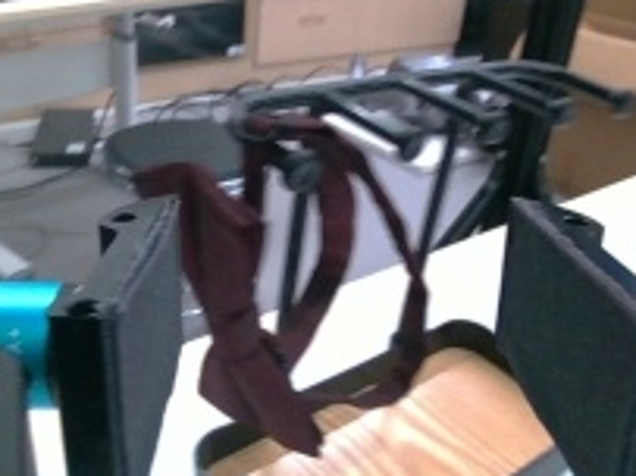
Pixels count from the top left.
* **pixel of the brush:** not visible
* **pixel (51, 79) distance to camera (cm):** 180.2
